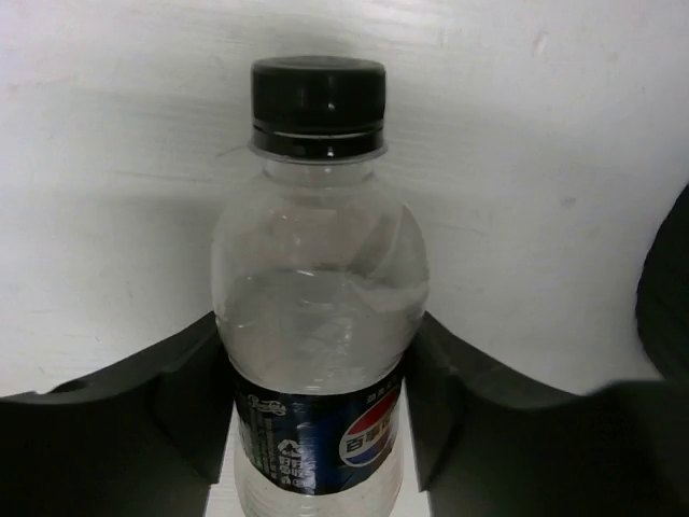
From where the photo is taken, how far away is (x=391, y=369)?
10.8 cm

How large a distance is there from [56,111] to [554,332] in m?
0.195

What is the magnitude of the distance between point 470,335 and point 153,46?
0.494 ft

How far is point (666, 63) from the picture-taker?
123 millimetres

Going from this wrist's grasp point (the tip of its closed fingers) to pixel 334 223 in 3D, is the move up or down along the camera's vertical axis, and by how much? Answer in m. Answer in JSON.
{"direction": "up", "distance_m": 0.026}

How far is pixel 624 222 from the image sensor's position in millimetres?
151

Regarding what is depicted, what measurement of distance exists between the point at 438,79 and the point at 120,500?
0.124 metres

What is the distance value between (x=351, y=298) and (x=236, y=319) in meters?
0.028

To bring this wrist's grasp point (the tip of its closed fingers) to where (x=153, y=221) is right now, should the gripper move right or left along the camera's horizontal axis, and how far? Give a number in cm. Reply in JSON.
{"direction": "left", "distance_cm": 5.5}

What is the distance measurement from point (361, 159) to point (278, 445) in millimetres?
74

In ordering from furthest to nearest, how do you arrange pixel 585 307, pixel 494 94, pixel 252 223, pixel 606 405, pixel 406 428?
pixel 406 428 → pixel 585 307 → pixel 494 94 → pixel 252 223 → pixel 606 405

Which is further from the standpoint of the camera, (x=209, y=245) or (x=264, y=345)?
(x=209, y=245)

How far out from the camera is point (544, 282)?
6.41 inches

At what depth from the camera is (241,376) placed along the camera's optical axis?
10.6 cm

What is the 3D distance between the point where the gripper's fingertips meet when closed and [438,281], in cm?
4.6

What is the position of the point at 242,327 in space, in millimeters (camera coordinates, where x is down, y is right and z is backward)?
(15, -22, -100)

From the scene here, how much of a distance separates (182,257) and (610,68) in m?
0.147

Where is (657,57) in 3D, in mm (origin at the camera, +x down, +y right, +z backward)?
(-60, 93, -122)

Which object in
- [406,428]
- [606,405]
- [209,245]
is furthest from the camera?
[406,428]

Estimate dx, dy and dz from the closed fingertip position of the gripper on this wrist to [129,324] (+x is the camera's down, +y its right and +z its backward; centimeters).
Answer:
(0.7, -7.3, -1.1)

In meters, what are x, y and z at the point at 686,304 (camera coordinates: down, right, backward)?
(0.014, 0.116, -0.139)

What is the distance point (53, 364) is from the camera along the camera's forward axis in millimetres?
168

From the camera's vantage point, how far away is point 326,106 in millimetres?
86

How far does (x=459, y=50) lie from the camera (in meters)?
0.118

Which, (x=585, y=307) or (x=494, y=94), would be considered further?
(x=585, y=307)

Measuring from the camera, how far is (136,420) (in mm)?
69

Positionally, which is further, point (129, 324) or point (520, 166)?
point (129, 324)
